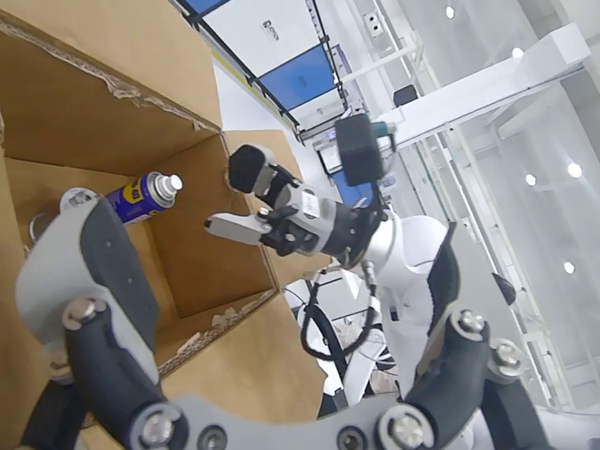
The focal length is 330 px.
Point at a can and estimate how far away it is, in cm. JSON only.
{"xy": [146, 196], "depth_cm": 35.8}
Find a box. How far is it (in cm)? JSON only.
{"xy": [105, 87], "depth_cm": 27.5}
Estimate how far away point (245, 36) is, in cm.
330.9
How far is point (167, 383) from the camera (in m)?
0.197
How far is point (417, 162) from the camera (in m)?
6.600
